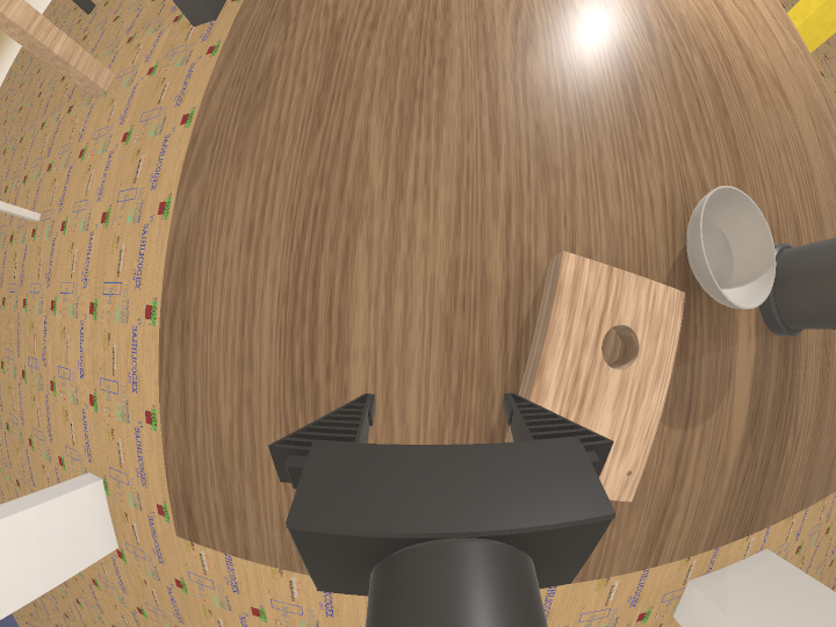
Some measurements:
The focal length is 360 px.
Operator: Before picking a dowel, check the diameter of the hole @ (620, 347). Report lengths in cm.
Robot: 3
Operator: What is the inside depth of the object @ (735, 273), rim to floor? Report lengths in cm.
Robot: 4
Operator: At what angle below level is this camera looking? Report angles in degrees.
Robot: 86
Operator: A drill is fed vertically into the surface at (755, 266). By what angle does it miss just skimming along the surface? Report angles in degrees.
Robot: 26
